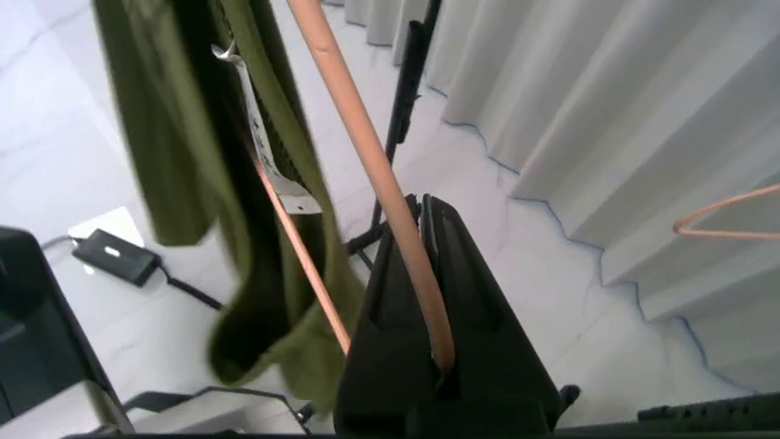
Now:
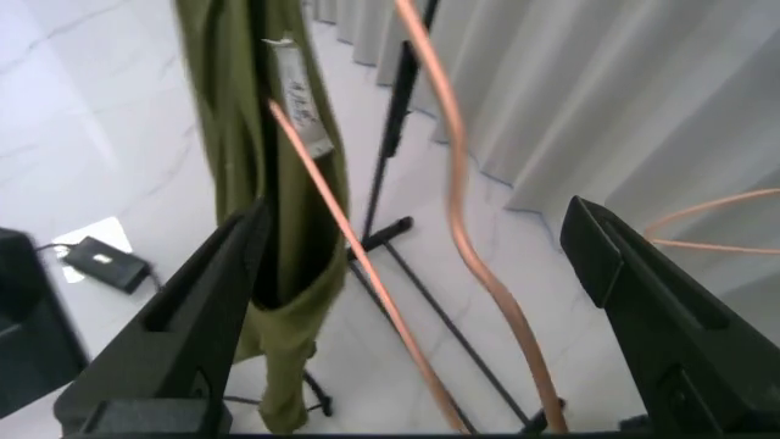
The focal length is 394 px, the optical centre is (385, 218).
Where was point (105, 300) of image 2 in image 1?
[117, 293]
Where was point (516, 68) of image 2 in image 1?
[527, 49]
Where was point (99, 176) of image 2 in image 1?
[106, 168]
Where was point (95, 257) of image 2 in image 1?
[105, 250]
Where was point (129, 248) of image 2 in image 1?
[140, 239]
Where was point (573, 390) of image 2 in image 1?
[587, 376]
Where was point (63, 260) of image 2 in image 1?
[74, 254]
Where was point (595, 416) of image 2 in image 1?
[609, 403]
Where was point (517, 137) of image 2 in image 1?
[529, 120]
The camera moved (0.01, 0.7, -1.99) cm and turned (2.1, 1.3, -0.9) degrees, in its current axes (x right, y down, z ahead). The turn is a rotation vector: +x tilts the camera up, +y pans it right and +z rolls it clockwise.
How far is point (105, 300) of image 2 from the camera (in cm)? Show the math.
Same point in image 1: (117, 293)
Lens distortion: small
With the camera's turn undone = (117, 293) rotated by (-2.1, -1.3, 0.9) degrees = (100, 305)
Disparity in x = 100 − 105 = -5 px, too small to triangulate
Depth by eye ≈ 108.6 cm
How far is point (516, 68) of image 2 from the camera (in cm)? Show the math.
Same point in image 1: (527, 49)
Lens distortion: small
With the camera's turn undone = (527, 49) rotated by (-2.1, -1.3, 0.9) degrees = (517, 69)
Disparity in x = 517 − 516 = 1 px, too small to triangulate
Depth by eye ≈ 126.8 cm
